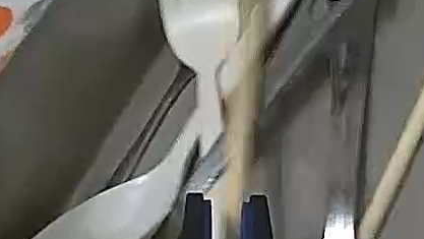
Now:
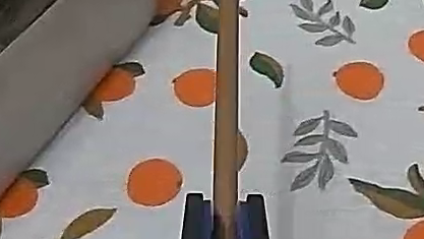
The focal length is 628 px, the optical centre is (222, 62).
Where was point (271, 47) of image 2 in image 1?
out of view
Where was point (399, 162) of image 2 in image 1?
out of view
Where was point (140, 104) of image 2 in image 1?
out of view
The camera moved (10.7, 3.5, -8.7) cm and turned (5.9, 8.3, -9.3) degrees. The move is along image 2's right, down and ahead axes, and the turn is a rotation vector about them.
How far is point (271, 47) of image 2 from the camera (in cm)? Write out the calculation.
Match in image 1: out of view, so can't triangulate
Estimated depth: about 27.6 cm
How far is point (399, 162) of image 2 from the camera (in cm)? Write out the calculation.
Match in image 1: out of view, so can't triangulate
Estimated depth: about 23.0 cm
